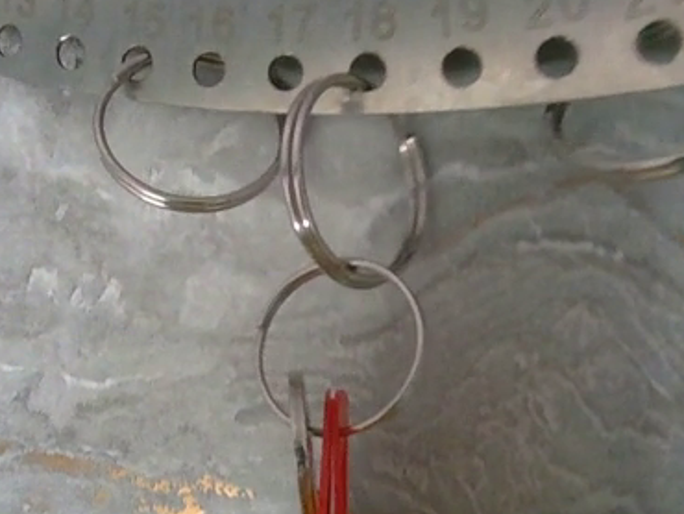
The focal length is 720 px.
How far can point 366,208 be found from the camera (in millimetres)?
89

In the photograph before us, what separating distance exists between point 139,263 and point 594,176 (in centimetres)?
6.0

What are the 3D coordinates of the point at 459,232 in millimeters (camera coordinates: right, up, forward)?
(14, 3, 86)

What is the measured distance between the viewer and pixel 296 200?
9.1 centimetres

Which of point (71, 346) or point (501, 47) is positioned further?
point (71, 346)

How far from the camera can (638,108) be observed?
0.258 ft

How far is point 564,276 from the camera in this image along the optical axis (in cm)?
8.3

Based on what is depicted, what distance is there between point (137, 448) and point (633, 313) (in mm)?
69

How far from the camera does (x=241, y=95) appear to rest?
0.300 ft

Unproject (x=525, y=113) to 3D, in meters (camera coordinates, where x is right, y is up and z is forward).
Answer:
(0.021, 0.016, 0.082)

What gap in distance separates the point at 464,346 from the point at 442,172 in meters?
0.02

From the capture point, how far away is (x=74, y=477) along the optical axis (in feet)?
0.35

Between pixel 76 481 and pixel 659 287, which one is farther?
pixel 76 481

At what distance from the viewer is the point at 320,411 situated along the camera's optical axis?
93 mm

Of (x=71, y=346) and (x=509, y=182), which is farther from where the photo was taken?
(x=71, y=346)

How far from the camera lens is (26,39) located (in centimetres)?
10.0

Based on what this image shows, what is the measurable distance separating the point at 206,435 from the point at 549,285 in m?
0.05

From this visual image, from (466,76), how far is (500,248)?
0.79 inches

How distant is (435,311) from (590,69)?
32 millimetres

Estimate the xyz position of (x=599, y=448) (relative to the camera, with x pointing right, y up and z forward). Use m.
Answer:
(0.030, -0.022, 0.084)

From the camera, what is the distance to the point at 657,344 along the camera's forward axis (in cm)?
8.1
